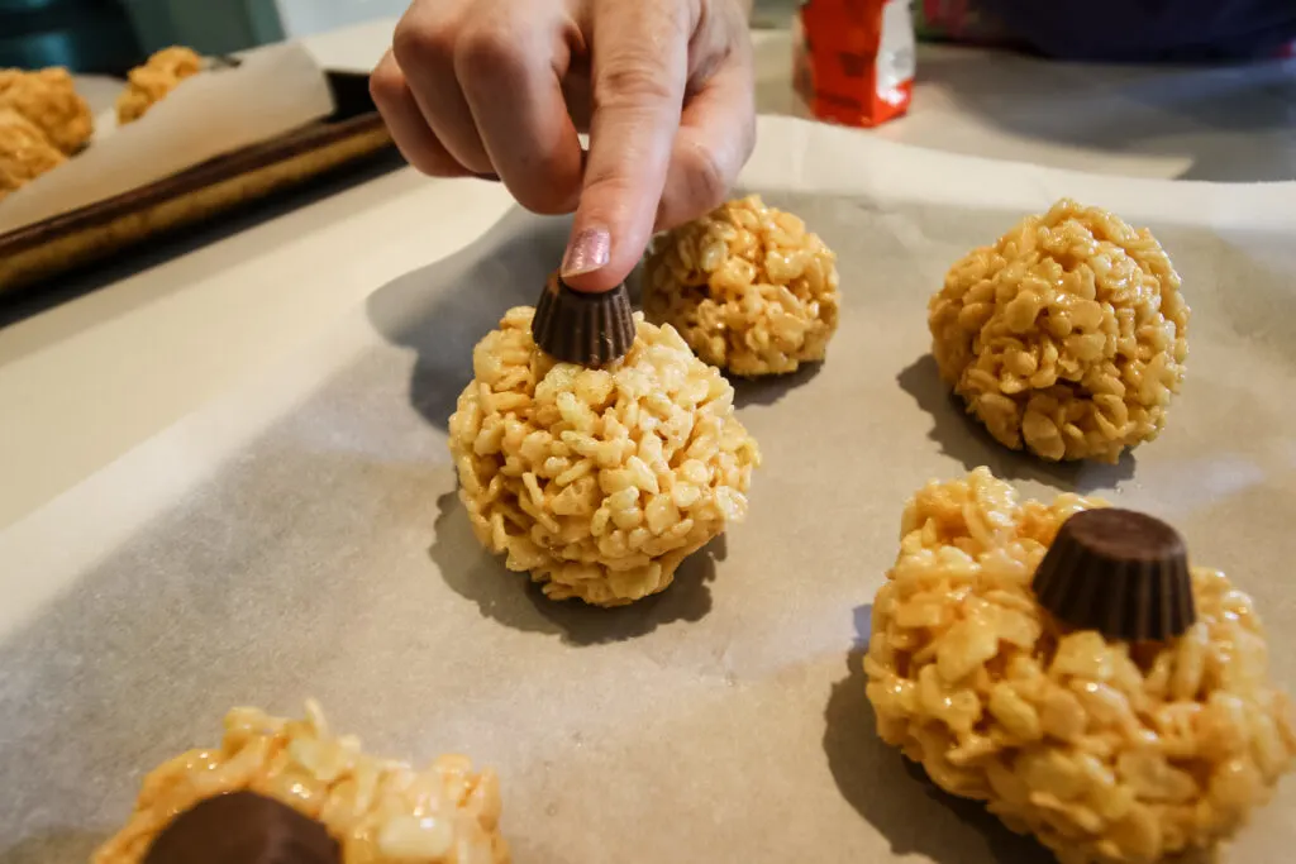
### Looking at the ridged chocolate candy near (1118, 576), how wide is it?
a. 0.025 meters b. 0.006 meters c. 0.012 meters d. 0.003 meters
a. 0.025 meters

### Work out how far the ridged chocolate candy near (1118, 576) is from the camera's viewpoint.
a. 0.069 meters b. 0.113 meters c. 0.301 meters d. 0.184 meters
d. 0.184 meters

